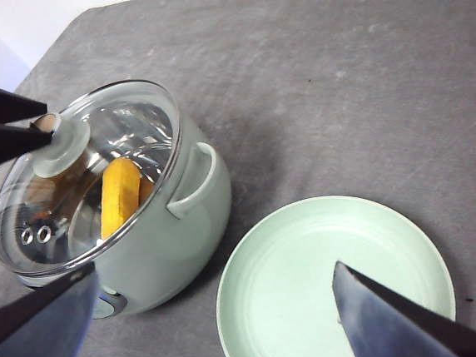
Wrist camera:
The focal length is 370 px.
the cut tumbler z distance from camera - no cut tumbler in view
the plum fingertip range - plum not found
